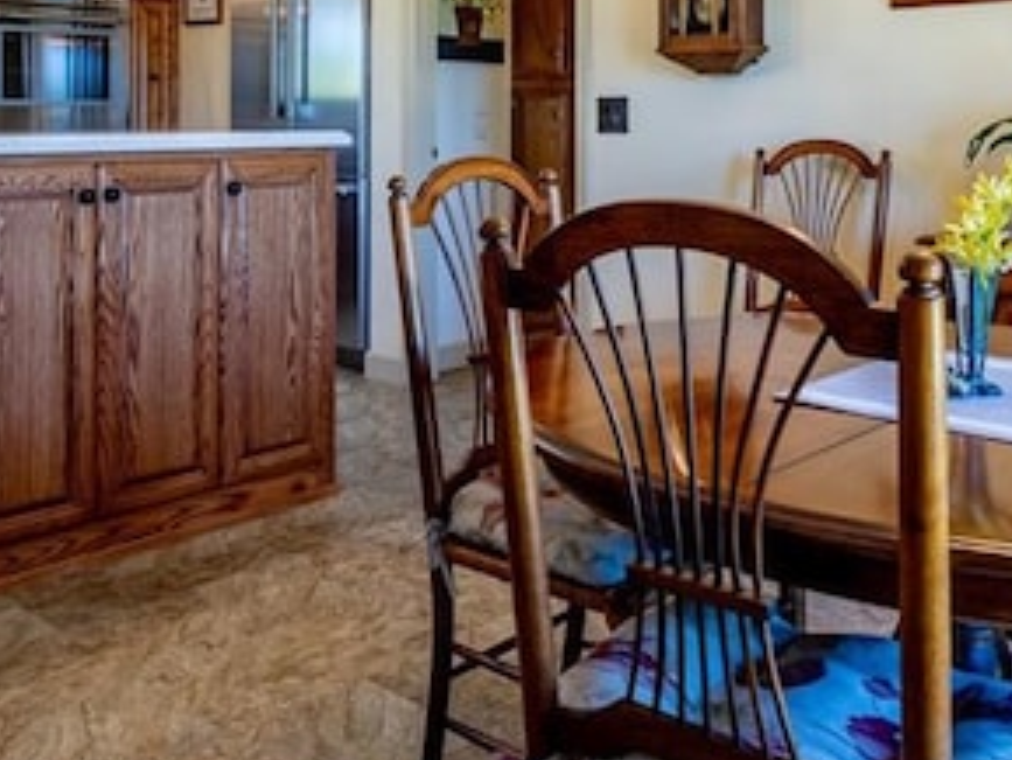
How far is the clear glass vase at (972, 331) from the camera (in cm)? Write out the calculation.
Opposite edges: (974, 268), (974, 398)
Actual size ≈ 16.6 cm
Size in the image = 398 − 268 = 130 px
Focal length ≈ 1300 px
Distance = focal length × actual size / size in the image = 1300 × 16.6 / 130 = 166.0 cm
